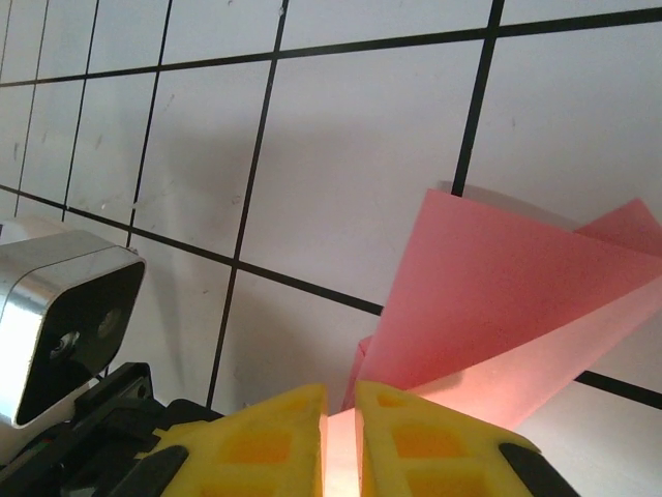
the point at <373, 275> camera range = 15.4 cm
the point at <69, 401> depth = 14.7 cm
distance camera to the point at <495, 271> = 12.8 cm
the point at <525, 314> to the point at <540, 214> straight line = 3.0 cm
the point at <588, 151> depth estimate = 11.6 cm
true distance the point at <373, 275> to the point at <69, 401> = 12.0 cm
the point at <525, 314> depth (from camera) = 12.2 cm
